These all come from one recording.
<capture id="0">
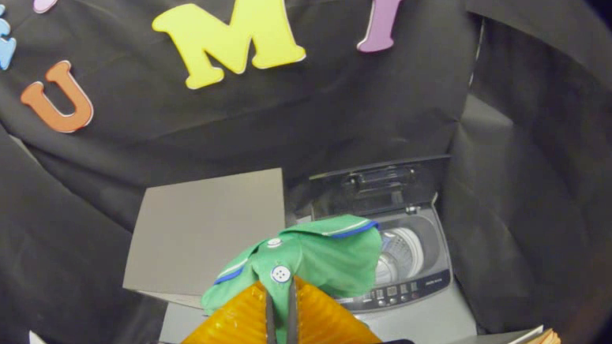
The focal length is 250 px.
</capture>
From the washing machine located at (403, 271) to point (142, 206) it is 80 cm.
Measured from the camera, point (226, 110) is 80 cm away.
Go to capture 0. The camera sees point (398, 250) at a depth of 77 cm.
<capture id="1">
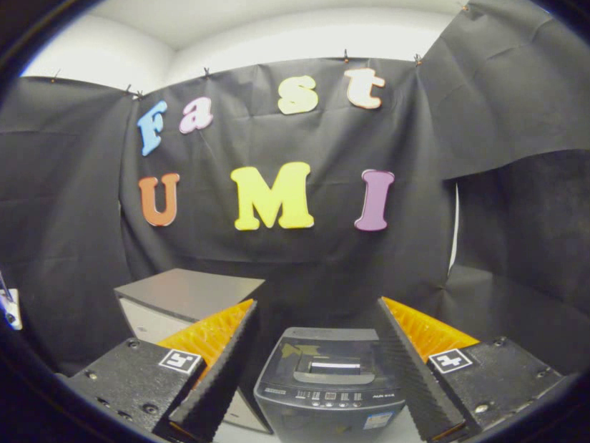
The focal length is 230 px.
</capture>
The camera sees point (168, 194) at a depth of 110 cm.
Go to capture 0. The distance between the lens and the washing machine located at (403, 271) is 71 cm.
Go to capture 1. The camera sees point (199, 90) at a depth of 101 cm.
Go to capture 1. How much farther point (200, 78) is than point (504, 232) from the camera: 52 cm.
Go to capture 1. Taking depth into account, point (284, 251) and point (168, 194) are 72 cm apart.
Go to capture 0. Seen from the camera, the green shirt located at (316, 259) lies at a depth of 14 cm.
